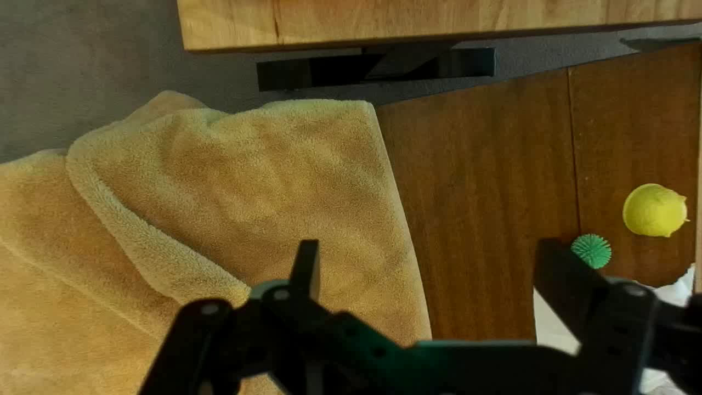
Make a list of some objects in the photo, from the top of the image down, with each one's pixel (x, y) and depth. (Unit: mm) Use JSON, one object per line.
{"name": "light wooden table", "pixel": [240, 25], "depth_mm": 423}
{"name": "yellow towel", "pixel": [170, 204], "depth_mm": 400}
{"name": "yellow rubber toy", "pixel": [651, 209], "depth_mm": 436}

